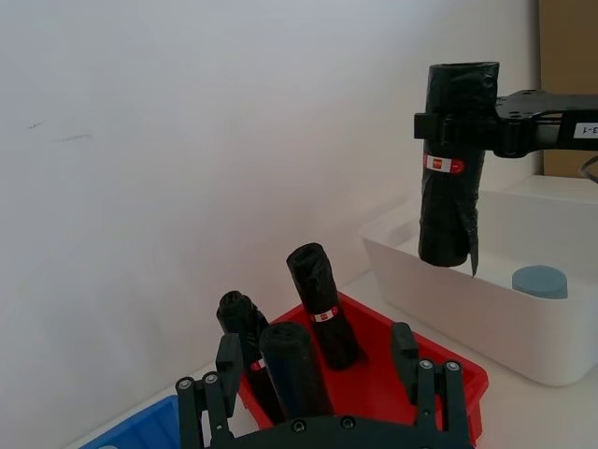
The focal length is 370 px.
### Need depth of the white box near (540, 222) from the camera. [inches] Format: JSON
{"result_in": 19.0}

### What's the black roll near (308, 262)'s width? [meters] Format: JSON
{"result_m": 0.039}

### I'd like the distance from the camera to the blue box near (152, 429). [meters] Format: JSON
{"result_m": 0.385}

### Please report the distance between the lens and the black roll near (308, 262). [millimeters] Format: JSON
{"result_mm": 395}

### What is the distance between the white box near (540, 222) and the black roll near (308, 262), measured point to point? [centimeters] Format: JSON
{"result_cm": 32.4}

